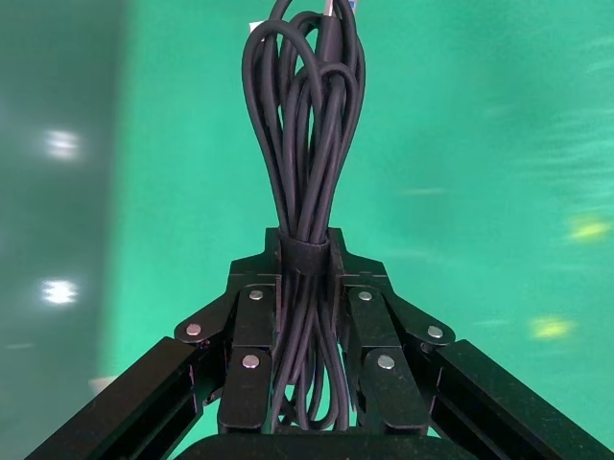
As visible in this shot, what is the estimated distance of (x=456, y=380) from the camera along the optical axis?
0.10 metres

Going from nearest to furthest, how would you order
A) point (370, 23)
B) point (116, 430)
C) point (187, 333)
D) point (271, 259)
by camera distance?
point (116, 430)
point (187, 333)
point (271, 259)
point (370, 23)

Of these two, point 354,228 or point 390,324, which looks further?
point 354,228

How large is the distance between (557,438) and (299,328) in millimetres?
88

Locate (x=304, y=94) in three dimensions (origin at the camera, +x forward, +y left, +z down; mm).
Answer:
(136, 1, -44)

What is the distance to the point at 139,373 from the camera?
3.52 inches

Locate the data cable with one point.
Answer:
(301, 163)

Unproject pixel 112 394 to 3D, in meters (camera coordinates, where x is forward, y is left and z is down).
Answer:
(0.084, 0.040, 0.034)

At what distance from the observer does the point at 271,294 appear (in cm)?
12.2

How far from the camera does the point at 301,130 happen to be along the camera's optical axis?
0.14 metres

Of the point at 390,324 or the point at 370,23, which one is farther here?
the point at 370,23

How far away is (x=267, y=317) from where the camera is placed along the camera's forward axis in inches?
4.35

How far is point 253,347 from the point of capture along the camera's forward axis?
0.321ft

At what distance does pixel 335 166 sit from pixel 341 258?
0.104 ft

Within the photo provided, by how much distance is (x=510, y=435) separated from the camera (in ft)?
0.28

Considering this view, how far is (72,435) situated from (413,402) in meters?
0.07

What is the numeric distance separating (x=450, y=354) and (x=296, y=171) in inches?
3.00

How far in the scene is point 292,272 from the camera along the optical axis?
0.15m
